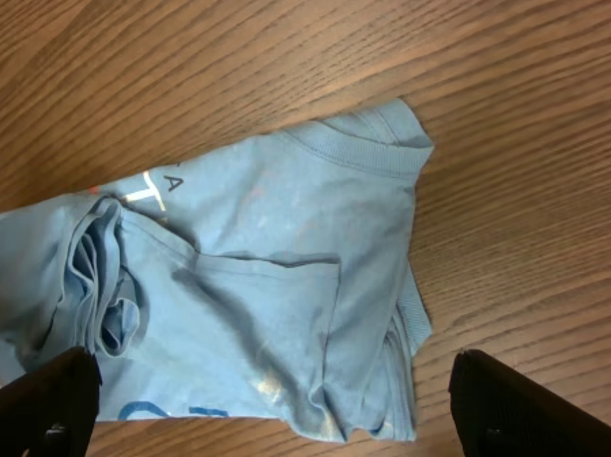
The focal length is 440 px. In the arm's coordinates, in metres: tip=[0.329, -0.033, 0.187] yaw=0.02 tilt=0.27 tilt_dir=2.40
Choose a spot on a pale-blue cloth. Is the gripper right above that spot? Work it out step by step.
Pale-blue cloth: pixel (218, 271)
Spot straight below the gripper: (335, 199)
Gap right in the picture ≈ -0.076 m
Gap up in the picture ≈ -0.053 m
Picture right, in the arm's axes = (cos(yaw), sin(yaw)) = (cos(0.02), sin(0.02)) = (1.000, 0.020)
Picture up, in the arm's axes = (-sin(yaw), cos(yaw)) = (-0.020, 1.000)
Move = gap right * picture right + gap up * picture up = -0.076 * (1.000, 0.020) + (-0.053) * (-0.020, 1.000) = (-0.075, -0.055) m
Goal = tip + move = (0.329, -0.033) + (-0.075, -0.055) = (0.254, -0.088) m
Length of the move = sqrt((-0.075)^2 + (-0.055)^2) = 0.093 m
Lined up (within 0.02 m)? 0.093 >= 0.02, so no
